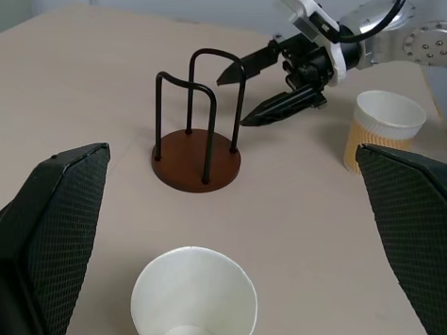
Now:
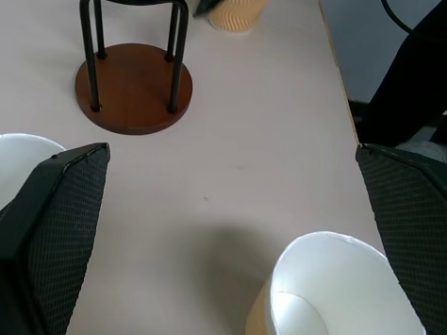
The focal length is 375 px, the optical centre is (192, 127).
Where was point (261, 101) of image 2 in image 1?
hidden
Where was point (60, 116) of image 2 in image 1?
[205, 238]
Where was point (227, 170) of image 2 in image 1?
[363, 322]
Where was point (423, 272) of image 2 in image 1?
on the gripper
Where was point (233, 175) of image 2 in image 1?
[369, 330]
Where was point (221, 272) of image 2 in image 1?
out of view
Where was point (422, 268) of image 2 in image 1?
on the gripper
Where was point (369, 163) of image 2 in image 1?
on the gripper
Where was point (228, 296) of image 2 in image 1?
out of view
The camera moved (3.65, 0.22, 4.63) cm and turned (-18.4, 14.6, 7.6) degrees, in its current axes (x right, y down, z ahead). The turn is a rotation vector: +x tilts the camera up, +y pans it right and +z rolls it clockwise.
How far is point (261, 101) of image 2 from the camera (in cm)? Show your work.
Match in image 1: hidden, so can't triangulate
Depth ~ 35.2 cm
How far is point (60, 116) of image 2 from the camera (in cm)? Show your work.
Match in image 1: (205, 238)
Lens distortion: small
With the camera's turn undone = (205, 238) rotated by (18.4, -14.6, -7.6) degrees = (115, 119)
Parallax in x = 115 - 60 = 55 px
Pixels from centre = 115 - 192 = -77 px
Depth = (focal length * move right - pixels from centre * move ahead) / parallax = (375 * 3.65 - (-77) * 4.63) / 55 = (1368.75 - (-356.51)) / 55 = 1725.26 / 55 = 31.4 cm
